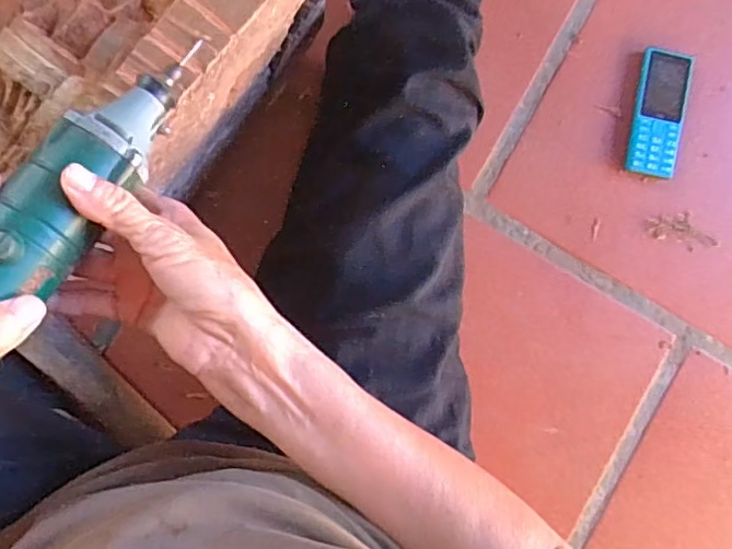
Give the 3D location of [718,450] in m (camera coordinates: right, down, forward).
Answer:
(0.383, 0.191, 0.689)

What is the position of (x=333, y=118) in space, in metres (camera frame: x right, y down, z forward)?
(-0.026, -0.125, 0.509)

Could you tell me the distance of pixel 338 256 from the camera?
1.527 ft

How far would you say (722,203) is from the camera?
0.672 meters

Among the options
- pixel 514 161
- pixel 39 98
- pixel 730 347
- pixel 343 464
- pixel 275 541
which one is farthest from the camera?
pixel 730 347

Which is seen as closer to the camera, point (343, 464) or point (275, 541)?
point (275, 541)

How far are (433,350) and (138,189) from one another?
23.0cm

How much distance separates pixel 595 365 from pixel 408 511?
0.393 m

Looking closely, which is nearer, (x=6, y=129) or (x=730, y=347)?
(x=6, y=129)

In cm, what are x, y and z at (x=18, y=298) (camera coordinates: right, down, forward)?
(-16.5, 1.1, 30.1)

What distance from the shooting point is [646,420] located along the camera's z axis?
0.680 meters

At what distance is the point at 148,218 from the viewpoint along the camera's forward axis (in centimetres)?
32.3

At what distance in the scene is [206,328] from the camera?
1.080 feet

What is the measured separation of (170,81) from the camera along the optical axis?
0.371m

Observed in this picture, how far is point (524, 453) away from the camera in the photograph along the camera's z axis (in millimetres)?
652

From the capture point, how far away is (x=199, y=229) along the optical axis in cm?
35.2

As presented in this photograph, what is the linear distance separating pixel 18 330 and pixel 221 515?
0.132 m

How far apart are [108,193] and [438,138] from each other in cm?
25.4

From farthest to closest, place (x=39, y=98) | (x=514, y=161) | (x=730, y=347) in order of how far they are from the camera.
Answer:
(x=730, y=347) → (x=514, y=161) → (x=39, y=98)

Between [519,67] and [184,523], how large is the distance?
52.9 centimetres

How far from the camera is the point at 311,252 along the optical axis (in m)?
0.485

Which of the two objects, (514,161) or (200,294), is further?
(514,161)

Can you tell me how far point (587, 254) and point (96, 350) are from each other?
0.499m
